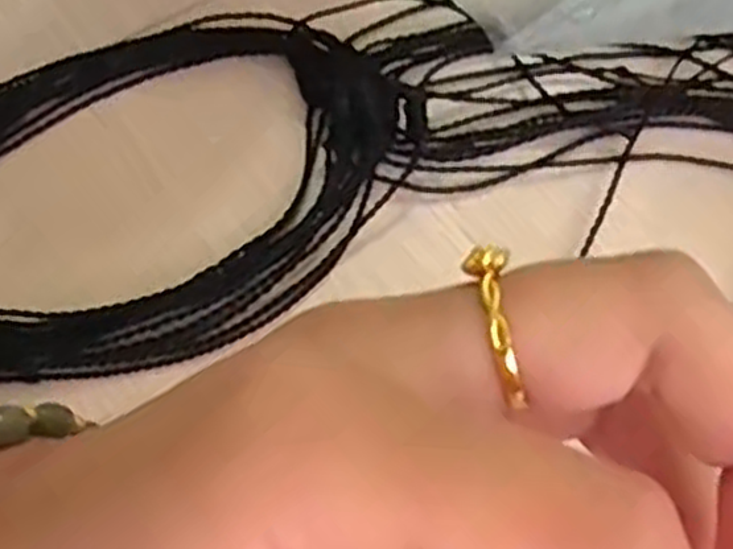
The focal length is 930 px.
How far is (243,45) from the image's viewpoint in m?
0.340

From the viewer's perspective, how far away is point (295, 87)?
337 mm

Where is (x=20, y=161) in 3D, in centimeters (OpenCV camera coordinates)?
(-12.0, -3.9, 32.4)

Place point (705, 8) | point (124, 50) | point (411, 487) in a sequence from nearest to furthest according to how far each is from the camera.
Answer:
point (411, 487), point (705, 8), point (124, 50)

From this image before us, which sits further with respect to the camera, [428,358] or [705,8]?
[705,8]

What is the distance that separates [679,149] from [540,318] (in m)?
0.217

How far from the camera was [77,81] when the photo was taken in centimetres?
33.5

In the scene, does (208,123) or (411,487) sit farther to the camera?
(208,123)

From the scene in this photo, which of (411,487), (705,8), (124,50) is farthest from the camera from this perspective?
(124,50)

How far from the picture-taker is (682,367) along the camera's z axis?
118mm

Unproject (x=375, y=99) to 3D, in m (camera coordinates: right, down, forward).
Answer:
(0.003, -0.057, 0.311)

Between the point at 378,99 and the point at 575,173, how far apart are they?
70 mm

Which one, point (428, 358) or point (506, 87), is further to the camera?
point (506, 87)

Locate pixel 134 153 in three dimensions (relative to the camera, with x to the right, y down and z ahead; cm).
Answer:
(-8.1, -4.2, 32.9)

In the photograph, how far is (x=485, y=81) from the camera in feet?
1.094

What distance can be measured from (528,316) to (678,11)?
8.59 inches

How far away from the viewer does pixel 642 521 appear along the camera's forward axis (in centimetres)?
10.0

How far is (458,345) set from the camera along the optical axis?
123 mm

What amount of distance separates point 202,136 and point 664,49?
167mm

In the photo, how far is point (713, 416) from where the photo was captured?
0.117m

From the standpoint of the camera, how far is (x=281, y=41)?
1.114 feet

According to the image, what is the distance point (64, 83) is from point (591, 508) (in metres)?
0.285
